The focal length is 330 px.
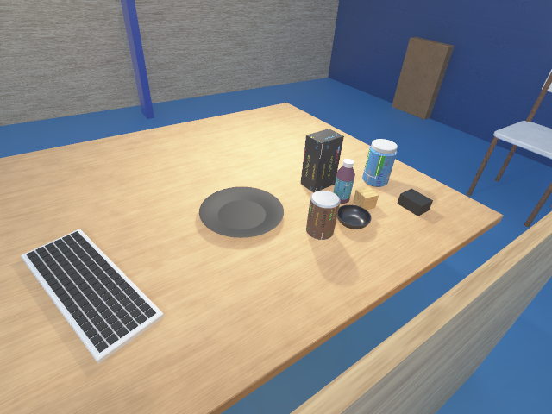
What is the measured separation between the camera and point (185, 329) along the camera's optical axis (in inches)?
25.05

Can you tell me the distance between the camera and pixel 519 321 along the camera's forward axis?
1.475 meters

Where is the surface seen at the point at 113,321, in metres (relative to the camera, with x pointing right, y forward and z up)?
(-0.304, 0.622, -0.213)

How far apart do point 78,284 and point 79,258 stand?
3.25 inches

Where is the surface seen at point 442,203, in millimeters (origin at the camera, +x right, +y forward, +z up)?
(514, 1031, 12)

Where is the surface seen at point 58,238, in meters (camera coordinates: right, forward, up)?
(-0.532, 0.814, -0.077)

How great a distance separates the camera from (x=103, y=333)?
1.973ft

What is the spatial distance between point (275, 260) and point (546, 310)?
1485 millimetres

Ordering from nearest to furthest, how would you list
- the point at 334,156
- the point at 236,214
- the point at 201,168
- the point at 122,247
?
the point at 122,247
the point at 236,214
the point at 334,156
the point at 201,168

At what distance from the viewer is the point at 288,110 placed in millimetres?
1593

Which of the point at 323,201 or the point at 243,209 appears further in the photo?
the point at 243,209

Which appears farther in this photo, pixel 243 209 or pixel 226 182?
pixel 226 182

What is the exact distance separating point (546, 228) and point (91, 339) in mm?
721

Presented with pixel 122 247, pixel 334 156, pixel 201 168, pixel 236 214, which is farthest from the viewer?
pixel 201 168

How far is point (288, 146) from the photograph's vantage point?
128.9 centimetres

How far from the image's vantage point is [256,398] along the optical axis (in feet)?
3.786

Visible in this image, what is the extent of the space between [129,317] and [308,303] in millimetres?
352

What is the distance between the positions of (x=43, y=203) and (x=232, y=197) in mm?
518

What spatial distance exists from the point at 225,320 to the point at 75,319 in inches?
10.94

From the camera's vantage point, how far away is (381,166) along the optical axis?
1034mm

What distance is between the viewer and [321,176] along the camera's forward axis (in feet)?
3.328

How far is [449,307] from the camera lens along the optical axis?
1.030 feet
